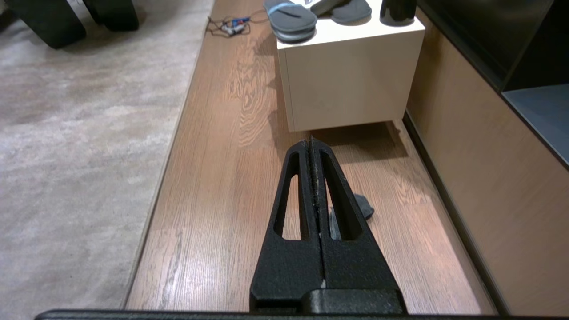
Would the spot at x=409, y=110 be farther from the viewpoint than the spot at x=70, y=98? no
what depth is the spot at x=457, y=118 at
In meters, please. 0.74 m
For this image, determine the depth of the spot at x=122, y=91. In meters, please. 1.43 m
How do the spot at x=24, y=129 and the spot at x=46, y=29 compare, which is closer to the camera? the spot at x=24, y=129
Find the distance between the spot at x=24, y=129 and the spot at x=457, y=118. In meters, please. 1.72 m
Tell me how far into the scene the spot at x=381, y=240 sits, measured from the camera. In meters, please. 0.78 m
